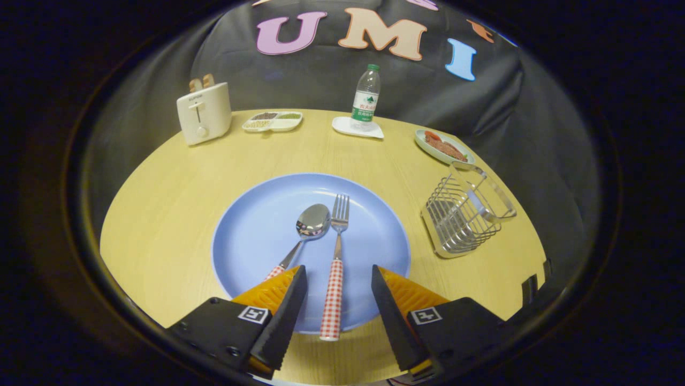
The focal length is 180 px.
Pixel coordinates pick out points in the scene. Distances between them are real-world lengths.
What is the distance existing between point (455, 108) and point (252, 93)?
0.929 meters

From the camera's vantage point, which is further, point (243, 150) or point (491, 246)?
point (243, 150)

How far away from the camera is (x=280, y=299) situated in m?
0.089

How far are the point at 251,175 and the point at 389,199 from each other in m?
0.237

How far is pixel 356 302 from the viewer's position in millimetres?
139

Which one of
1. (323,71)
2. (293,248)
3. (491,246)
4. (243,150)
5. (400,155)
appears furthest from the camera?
(323,71)

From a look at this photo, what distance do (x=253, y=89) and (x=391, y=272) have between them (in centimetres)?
85.0

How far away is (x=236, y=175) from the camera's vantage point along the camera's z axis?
0.862 feet

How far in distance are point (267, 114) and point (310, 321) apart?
56.7cm

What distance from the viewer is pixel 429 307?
7.4cm

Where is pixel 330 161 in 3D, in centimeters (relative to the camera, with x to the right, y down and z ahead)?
(-3.0, -8.6, 33.1)

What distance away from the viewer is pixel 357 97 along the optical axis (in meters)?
0.391

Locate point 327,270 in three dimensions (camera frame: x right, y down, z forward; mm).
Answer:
(-19, 83, 168)

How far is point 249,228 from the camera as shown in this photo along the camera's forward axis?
0.186 meters

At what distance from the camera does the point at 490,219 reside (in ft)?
0.434

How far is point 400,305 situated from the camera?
0.269 feet

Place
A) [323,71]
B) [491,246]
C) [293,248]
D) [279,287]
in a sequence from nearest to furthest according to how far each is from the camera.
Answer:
[279,287], [293,248], [491,246], [323,71]

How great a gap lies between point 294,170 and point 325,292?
22.9 centimetres

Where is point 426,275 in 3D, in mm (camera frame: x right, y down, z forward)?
(99, 106, 182)

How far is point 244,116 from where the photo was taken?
18.71 inches

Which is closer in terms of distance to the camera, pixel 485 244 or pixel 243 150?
pixel 485 244

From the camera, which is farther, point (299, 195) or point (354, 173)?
point (354, 173)

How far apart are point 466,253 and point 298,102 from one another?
78.8cm
